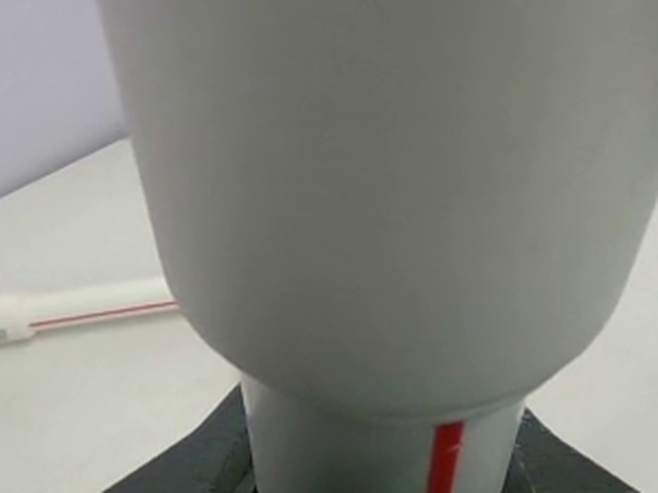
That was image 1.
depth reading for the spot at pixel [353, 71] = 2.0 inches
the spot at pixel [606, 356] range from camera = 21.9 inches
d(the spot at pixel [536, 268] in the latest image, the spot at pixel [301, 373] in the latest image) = 0.8 inches
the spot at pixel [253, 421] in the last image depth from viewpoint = 3.3 inches
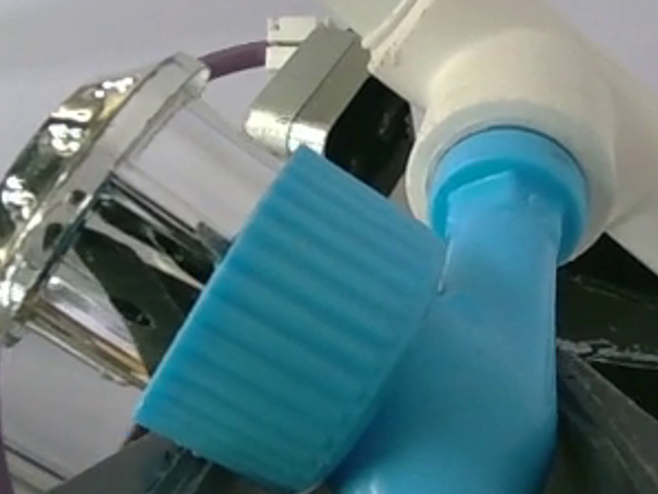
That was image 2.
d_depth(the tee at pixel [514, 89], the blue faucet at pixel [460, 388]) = 2.0 inches
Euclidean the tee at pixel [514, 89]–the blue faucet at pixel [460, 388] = 2.7 inches
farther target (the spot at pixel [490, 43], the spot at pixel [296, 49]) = the spot at pixel [296, 49]
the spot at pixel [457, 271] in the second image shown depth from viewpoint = 4.6 inches
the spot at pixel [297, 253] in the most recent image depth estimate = 3.4 inches
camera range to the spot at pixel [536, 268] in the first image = 2.4 inches
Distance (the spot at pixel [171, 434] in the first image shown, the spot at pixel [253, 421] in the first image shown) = 18.1 inches
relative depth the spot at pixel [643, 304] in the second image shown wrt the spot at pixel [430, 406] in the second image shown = 4.0 inches
